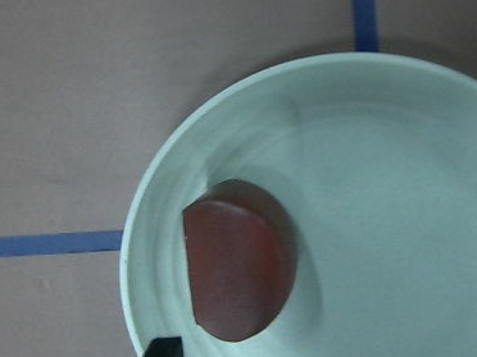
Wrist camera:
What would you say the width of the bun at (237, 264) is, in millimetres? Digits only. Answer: 43
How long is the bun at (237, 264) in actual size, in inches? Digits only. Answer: 2.4
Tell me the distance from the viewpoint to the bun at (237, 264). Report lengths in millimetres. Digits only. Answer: 224
